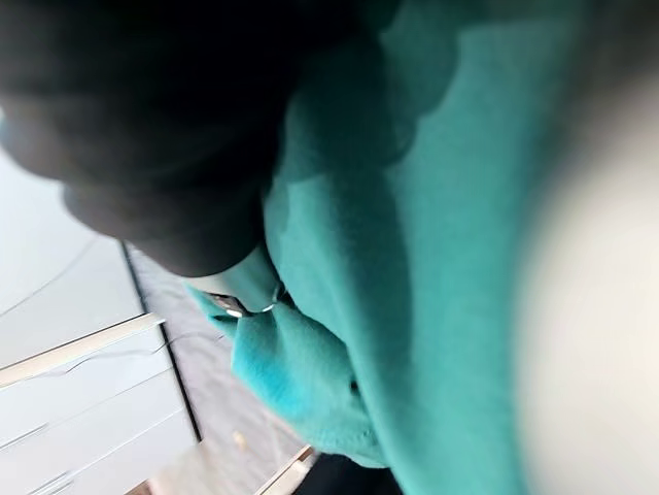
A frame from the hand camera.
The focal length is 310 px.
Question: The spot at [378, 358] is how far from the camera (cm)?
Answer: approximately 7.4 centimeters

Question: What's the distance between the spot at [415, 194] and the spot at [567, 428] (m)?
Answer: approximately 0.051 meters

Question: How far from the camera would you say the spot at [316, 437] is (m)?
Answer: approximately 0.098 meters

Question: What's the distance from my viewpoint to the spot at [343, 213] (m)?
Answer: approximately 0.063 meters

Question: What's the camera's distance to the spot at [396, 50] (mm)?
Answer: approximately 48 millimeters

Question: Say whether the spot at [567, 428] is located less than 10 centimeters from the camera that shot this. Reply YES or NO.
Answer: YES

